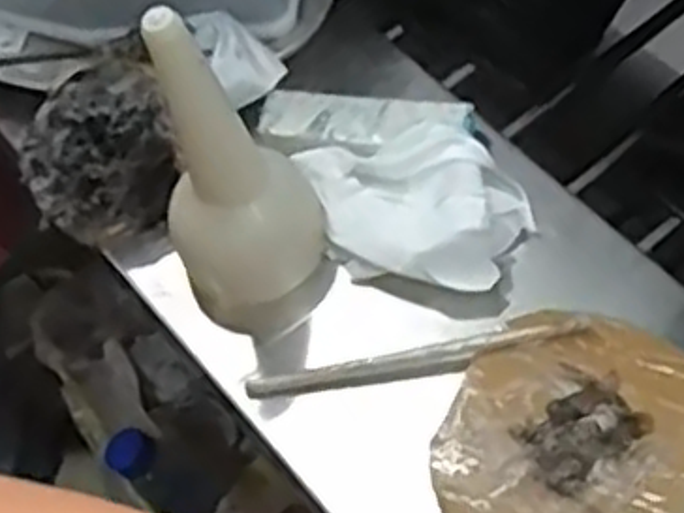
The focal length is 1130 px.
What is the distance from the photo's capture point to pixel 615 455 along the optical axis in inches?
22.92

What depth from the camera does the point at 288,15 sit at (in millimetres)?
781

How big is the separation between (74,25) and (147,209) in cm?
16.8

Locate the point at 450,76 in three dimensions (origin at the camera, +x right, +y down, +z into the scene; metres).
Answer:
(0.078, -0.129, 0.812)

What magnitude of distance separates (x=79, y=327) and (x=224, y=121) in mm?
611

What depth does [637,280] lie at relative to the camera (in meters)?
0.677

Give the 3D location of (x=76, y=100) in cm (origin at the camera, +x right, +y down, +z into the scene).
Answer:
(-16.1, -9.5, 71.3)

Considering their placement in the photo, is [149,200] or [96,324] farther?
[96,324]

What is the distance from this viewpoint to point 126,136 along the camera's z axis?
2.301 feet

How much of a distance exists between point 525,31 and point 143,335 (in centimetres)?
54.7

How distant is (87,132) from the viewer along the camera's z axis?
702 mm

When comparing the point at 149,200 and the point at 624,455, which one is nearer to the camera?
the point at 624,455

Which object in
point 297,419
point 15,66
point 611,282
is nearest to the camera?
point 611,282

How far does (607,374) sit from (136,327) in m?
0.665

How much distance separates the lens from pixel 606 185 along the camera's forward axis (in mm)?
744

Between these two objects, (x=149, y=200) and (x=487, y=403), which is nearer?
(x=487, y=403)

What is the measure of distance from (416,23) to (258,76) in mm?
159

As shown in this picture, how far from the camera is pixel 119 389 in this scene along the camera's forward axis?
1146 mm

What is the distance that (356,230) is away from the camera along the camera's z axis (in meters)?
0.670

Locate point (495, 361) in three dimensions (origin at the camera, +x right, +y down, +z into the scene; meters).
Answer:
(0.086, 0.059, 0.630)

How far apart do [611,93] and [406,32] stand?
206 millimetres

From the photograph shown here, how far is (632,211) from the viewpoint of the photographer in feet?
2.378

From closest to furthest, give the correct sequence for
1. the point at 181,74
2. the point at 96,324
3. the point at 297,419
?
the point at 181,74 < the point at 297,419 < the point at 96,324
